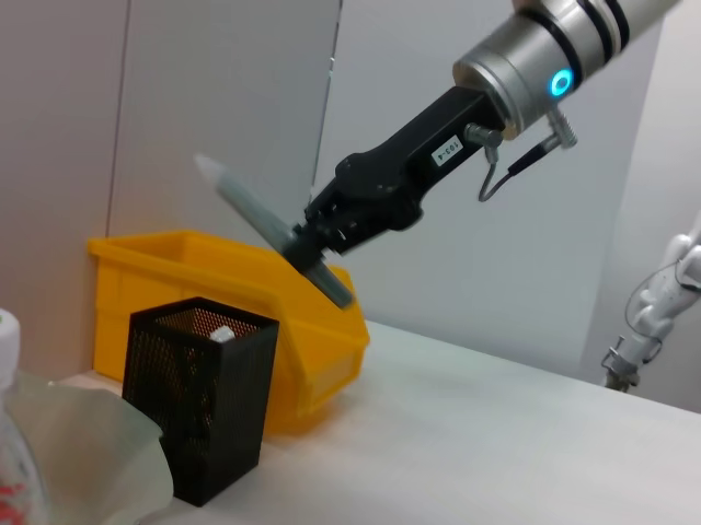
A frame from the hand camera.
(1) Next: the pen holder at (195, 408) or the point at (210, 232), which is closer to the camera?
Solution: The pen holder at (195, 408)
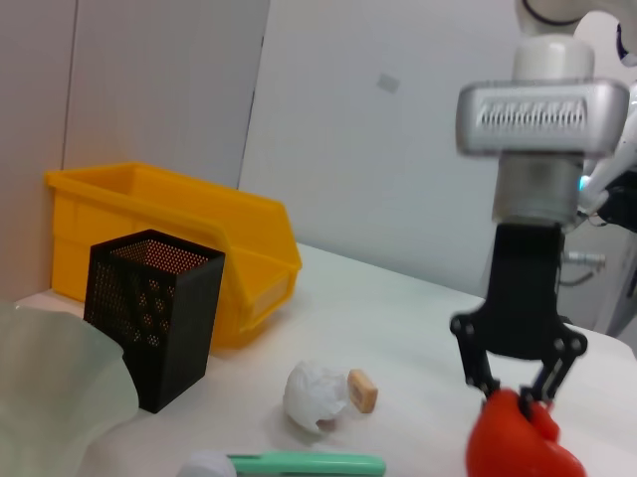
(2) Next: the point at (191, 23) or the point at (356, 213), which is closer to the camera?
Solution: The point at (191, 23)
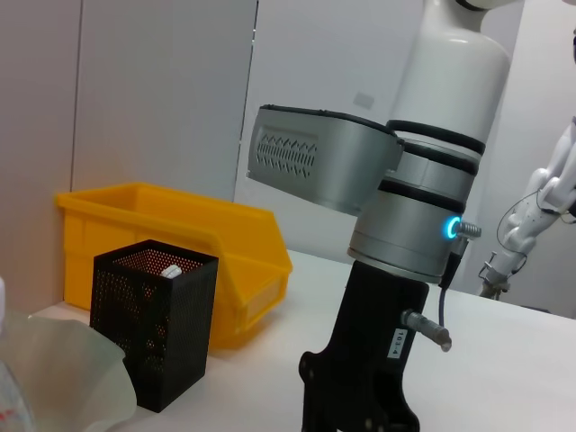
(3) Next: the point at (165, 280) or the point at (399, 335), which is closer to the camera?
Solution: The point at (399, 335)
